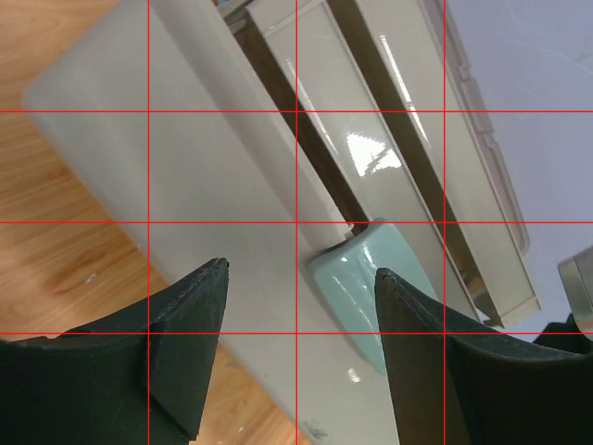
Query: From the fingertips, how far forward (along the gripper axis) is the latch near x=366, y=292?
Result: 1.9 centimeters.
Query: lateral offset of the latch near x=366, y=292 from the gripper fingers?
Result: Right: 3.6 centimeters.
